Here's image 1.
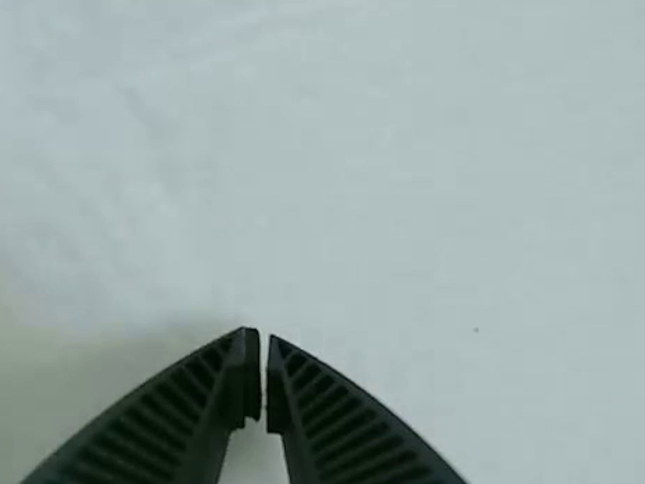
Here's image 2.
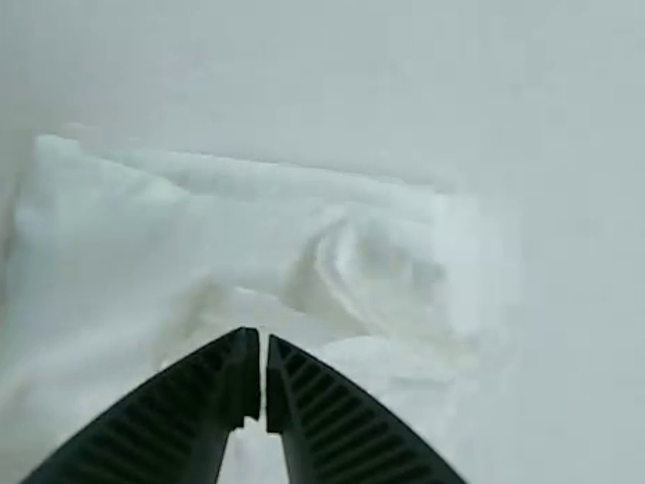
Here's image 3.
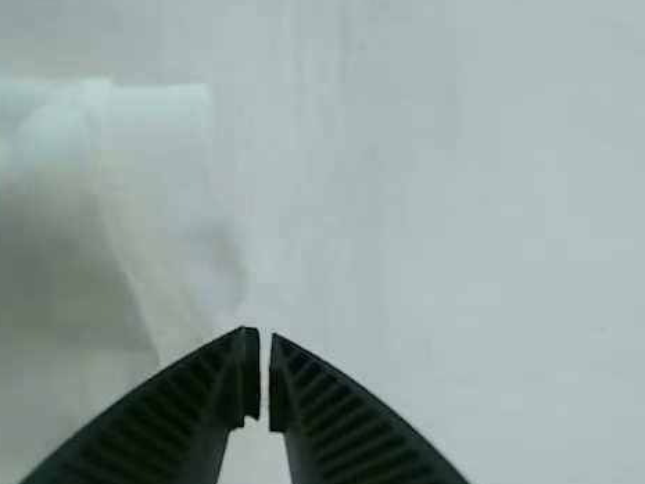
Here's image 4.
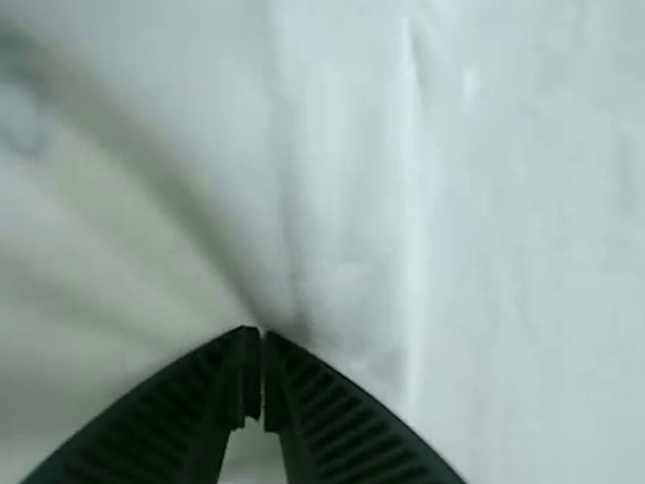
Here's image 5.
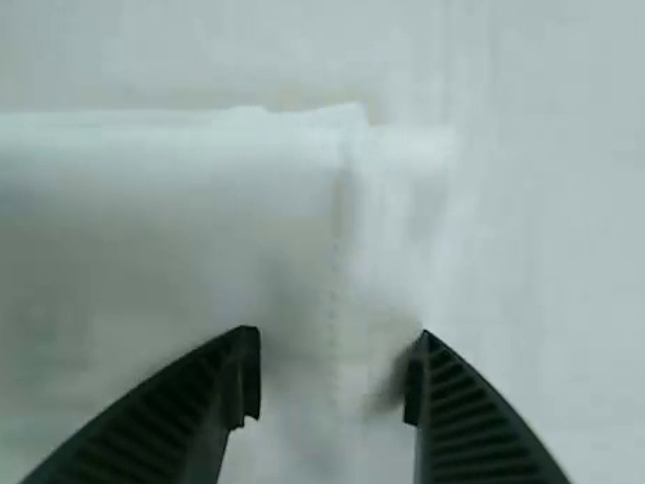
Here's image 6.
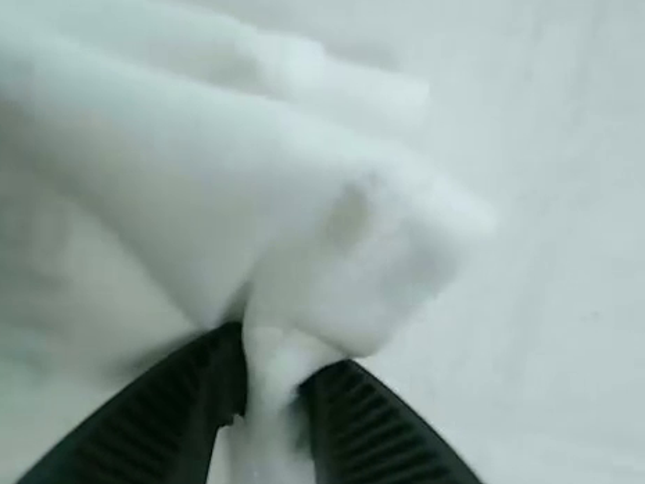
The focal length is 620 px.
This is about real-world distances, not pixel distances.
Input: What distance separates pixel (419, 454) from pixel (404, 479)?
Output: 0.6 cm
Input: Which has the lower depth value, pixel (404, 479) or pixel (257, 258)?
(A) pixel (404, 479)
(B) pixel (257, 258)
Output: A
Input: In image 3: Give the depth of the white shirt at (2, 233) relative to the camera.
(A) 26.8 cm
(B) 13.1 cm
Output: B
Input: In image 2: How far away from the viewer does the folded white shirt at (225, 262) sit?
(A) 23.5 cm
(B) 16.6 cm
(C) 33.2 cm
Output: A
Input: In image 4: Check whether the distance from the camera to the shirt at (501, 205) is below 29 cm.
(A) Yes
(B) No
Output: A
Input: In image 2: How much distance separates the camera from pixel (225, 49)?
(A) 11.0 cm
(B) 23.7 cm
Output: B
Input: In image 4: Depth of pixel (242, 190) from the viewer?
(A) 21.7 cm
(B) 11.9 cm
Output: B
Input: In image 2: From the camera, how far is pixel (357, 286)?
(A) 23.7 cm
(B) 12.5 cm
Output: A
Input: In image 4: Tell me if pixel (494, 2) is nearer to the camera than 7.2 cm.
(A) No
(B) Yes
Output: A
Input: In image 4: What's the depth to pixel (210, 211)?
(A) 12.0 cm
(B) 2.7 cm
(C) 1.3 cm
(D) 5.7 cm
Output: A
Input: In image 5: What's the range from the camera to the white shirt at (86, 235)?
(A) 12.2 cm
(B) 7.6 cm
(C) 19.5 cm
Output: A
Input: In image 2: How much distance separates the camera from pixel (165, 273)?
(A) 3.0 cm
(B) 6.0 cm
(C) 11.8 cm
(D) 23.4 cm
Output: D
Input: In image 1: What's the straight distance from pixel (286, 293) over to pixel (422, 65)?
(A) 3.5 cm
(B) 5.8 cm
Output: B
